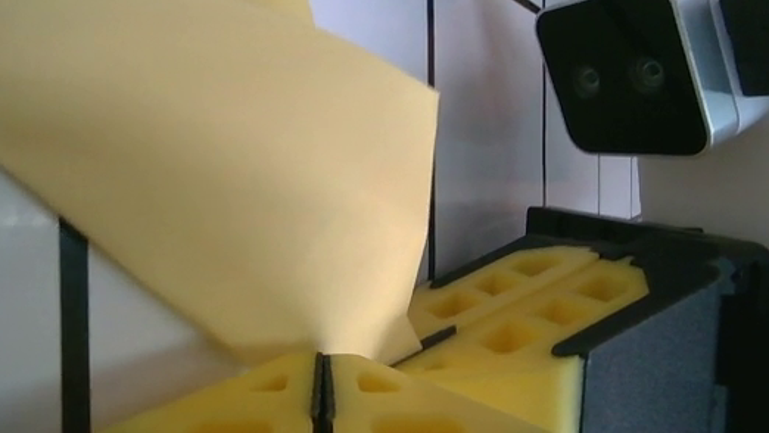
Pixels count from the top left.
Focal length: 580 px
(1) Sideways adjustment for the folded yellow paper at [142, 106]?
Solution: 2.4 centimetres left
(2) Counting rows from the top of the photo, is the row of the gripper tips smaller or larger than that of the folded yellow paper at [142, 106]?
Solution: larger
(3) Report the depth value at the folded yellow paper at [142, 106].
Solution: 7.4 centimetres
